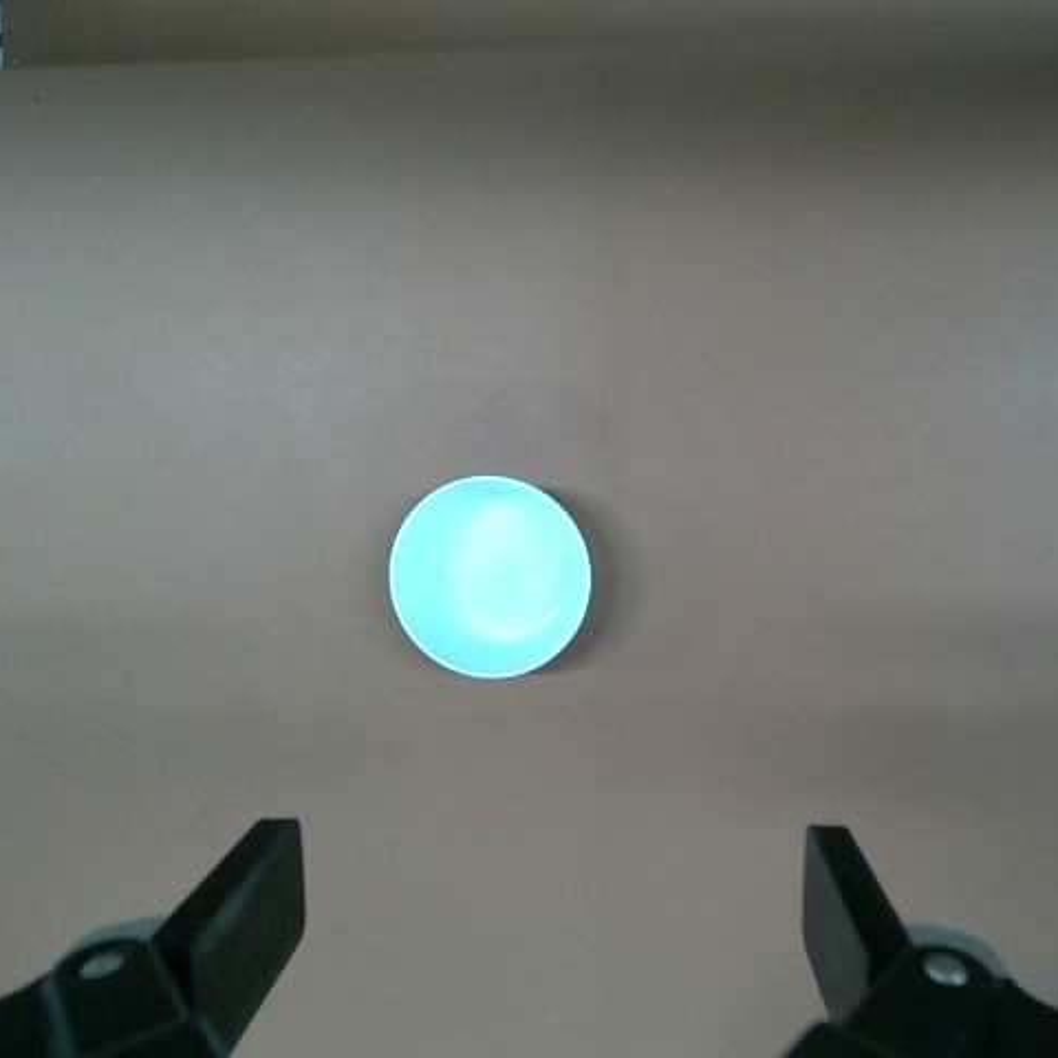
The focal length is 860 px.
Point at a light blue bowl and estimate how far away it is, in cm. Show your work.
Location: (488, 574)
Opposite edges: (490, 477), (490, 677)
Size in pixels = 677 − 477 = 200 px
Real size ≈ 12.2 cm
Distance = focal length × real size ÷ size in pixels = 860 × 12.2 ÷ 200 = 52.5 cm
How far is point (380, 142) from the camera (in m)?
0.53
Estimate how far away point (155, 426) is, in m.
0.56
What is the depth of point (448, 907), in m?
0.56
